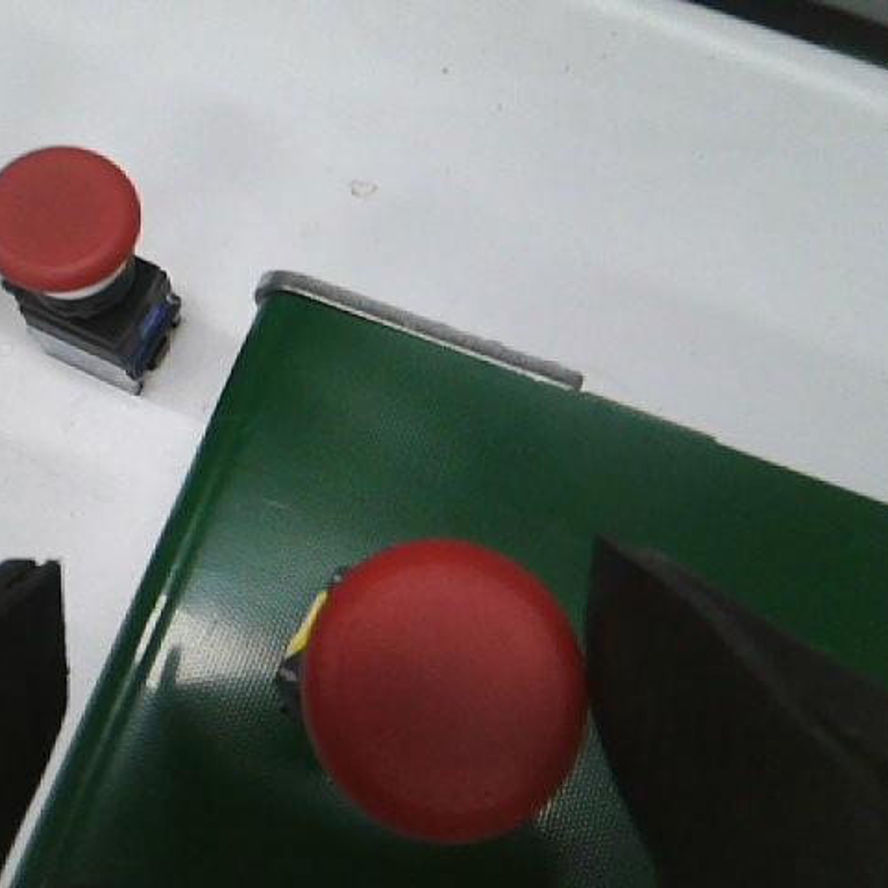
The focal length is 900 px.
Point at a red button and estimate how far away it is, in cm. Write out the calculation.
Location: (443, 674)
Edge pixels: (444, 541), (444, 840)
Apparent size = 840 - 541 = 299 px
Physical size ≈ 3.6 cm
Distance from the camera = focal length · physical size / apparent size = 900 · 3.6 / 299 = 10.8 cm
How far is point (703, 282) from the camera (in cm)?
30.2
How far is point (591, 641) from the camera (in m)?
0.12
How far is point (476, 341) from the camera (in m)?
0.22
